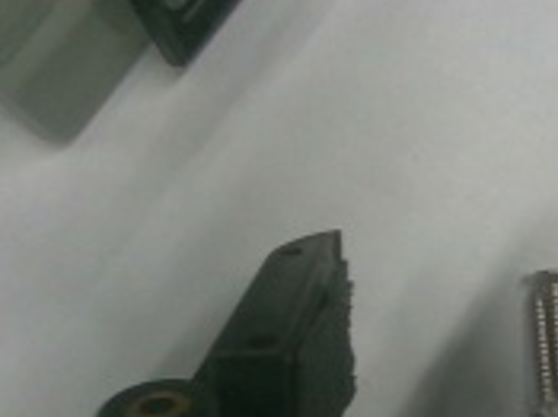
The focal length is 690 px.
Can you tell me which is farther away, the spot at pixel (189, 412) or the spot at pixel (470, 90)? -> The spot at pixel (470, 90), I'd say.
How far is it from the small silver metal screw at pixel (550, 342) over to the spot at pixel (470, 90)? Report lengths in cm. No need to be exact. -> About 5cm apart.
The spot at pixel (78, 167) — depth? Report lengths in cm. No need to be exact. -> 14cm.
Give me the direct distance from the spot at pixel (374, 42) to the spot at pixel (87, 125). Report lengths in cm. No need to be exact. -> Estimated: 6cm.
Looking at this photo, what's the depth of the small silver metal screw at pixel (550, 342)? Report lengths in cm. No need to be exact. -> I'd say 12cm.
